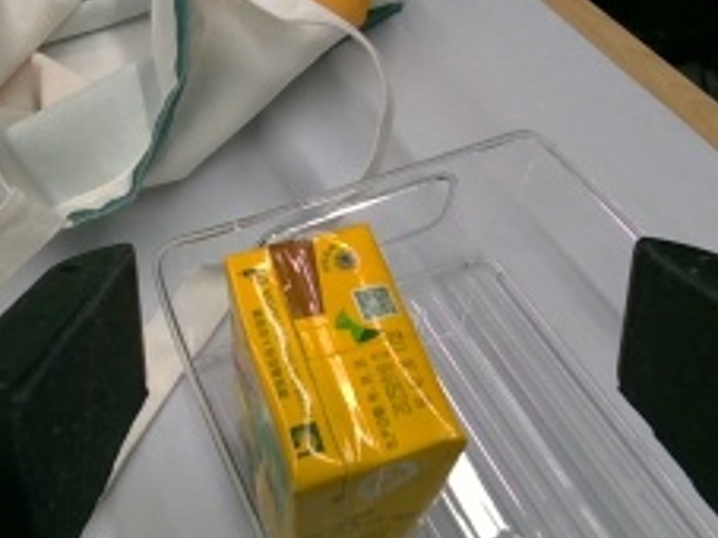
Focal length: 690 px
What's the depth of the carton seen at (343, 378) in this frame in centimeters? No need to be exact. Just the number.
16

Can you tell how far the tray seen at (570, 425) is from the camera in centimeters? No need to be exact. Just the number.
28

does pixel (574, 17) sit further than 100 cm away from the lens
no

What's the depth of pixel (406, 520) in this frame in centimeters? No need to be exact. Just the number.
19

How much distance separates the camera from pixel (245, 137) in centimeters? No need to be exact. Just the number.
37

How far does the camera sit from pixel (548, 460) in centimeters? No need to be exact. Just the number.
27

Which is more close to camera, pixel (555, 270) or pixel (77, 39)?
pixel (555, 270)

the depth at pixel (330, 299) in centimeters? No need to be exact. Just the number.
17

